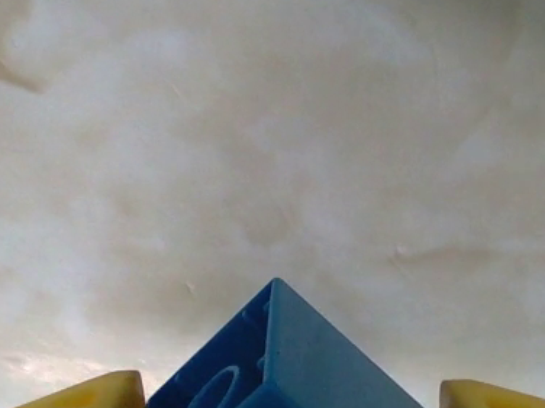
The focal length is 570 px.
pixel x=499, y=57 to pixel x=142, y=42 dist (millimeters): 71
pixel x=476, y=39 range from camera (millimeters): 109
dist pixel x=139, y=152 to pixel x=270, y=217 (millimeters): 30
